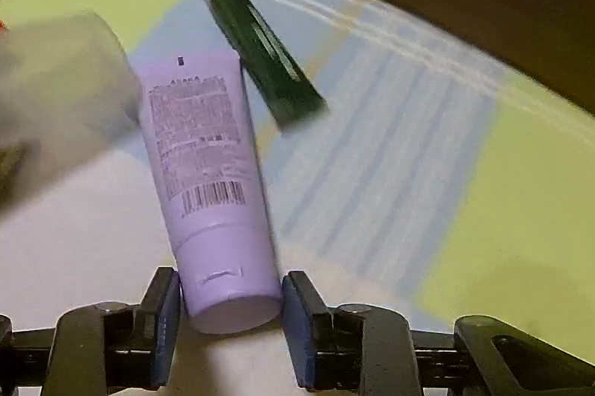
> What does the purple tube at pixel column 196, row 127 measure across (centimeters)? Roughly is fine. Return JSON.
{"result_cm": 3}
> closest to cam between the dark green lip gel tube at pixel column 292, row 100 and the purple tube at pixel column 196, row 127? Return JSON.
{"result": "purple tube"}
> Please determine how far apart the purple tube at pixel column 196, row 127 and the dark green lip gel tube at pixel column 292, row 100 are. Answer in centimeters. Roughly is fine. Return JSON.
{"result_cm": 6}
